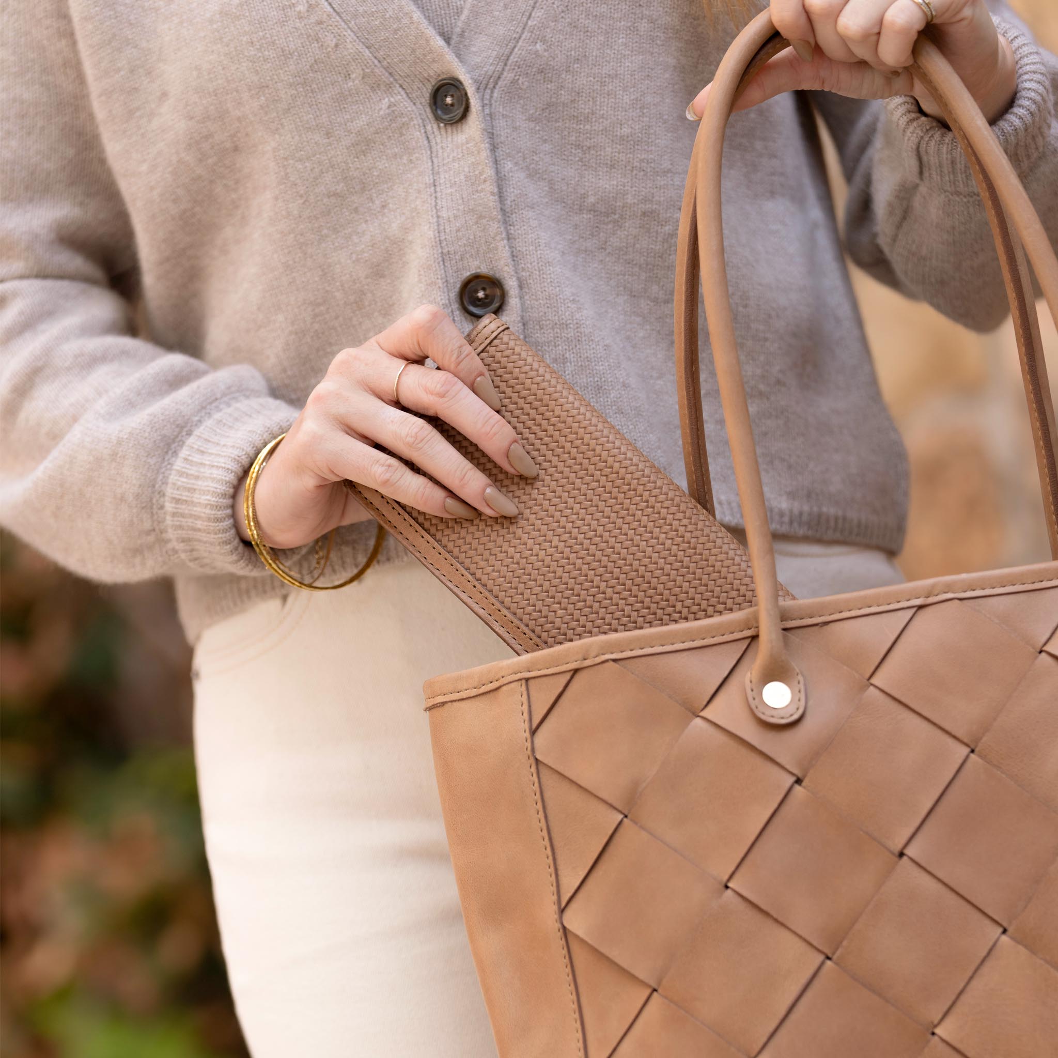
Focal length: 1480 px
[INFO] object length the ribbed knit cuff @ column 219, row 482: 0.093 m.
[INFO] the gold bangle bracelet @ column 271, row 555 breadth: 0.063 m.
